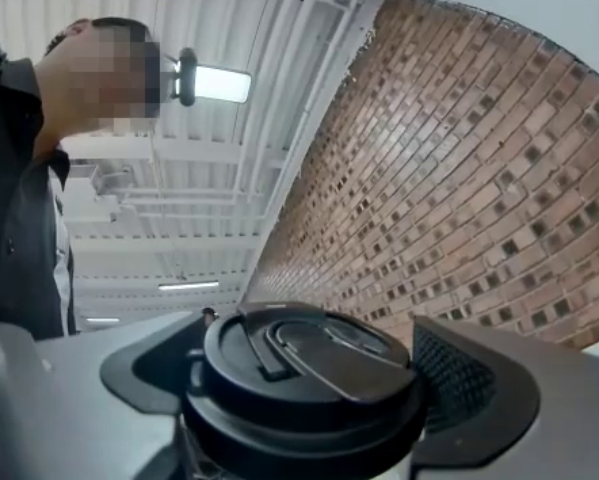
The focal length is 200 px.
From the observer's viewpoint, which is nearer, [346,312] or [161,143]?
[346,312]

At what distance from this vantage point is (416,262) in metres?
0.792

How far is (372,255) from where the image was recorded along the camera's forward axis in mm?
1031

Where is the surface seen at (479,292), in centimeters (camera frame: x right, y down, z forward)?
(60.5, 19.2, 55.8)

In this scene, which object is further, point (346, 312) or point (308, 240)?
point (308, 240)

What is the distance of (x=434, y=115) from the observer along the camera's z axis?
636 millimetres

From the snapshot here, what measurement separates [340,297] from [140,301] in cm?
509.6

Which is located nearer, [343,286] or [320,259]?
[343,286]

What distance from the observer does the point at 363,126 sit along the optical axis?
100.8cm

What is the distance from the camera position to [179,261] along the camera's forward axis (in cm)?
334.0

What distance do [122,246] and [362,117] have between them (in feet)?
11.265

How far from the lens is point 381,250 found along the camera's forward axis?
3.192ft

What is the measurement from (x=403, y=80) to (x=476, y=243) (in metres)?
0.787

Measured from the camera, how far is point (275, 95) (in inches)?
51.10

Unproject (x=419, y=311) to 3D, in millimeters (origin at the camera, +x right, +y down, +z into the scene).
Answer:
(505, 312, 784)

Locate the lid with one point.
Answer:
[304,383]

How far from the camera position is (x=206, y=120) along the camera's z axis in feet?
5.075

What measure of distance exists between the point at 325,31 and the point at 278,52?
0.467 meters
